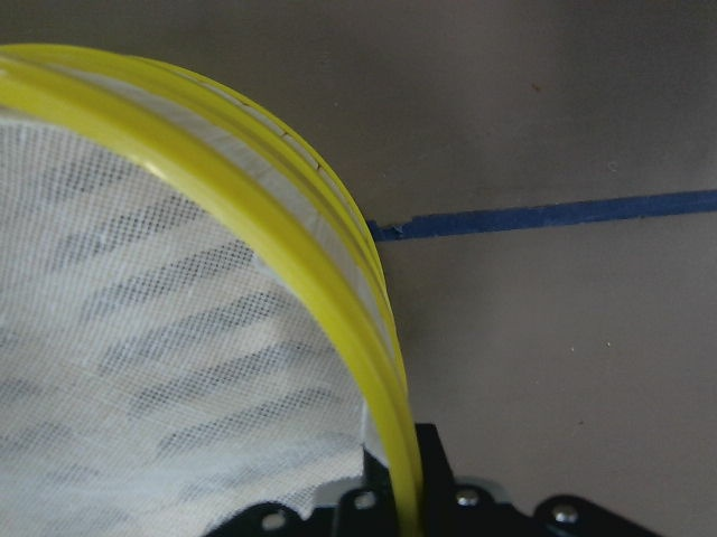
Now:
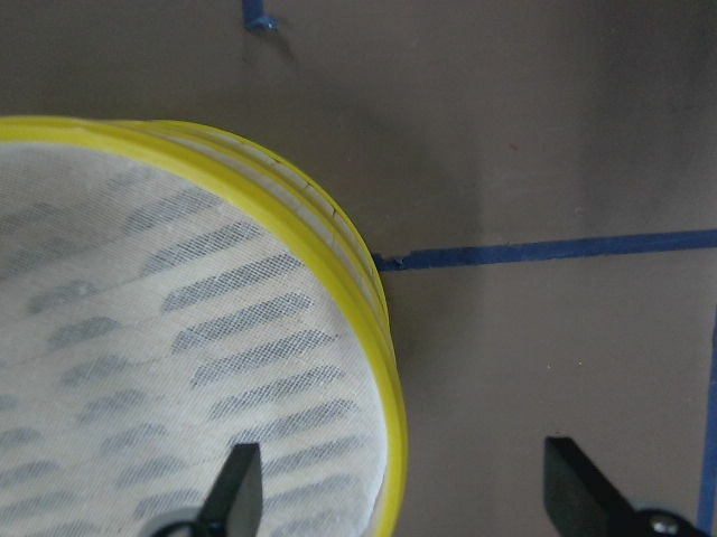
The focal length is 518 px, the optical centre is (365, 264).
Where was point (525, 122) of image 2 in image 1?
[552, 52]
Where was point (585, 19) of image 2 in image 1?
out of view
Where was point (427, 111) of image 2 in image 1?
[429, 39]
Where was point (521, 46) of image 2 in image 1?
out of view
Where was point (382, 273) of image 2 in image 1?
[379, 244]
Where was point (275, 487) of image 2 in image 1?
hidden
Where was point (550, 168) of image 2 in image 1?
[581, 111]
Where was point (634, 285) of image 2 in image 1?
[674, 252]
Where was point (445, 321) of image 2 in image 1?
[452, 301]
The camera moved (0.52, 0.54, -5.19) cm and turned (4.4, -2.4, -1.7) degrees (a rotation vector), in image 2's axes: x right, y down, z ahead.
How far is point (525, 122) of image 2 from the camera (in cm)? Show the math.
Match in image 1: (552, 52)
Lens distortion: small
Corrected for the turn = (552, 52) rotated by (-4.4, 2.4, 1.7) degrees = (577, 100)
Parallax in x = 577 - 525 = 52 px
Pixels from centre = 577 - 365 = 212 px
Depth = (focal length · move right - pixels from centre · move ahead) / parallax = (518 · 0.52 - 212 · (-5.19)) / 52 = (269.36 - (-1100.28)) / 52 = 1369.64 / 52 = 26.3 cm
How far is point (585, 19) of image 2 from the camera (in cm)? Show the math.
Match in image 1: out of view, so can't triangulate
Estimated depth ≈ 25.3 cm
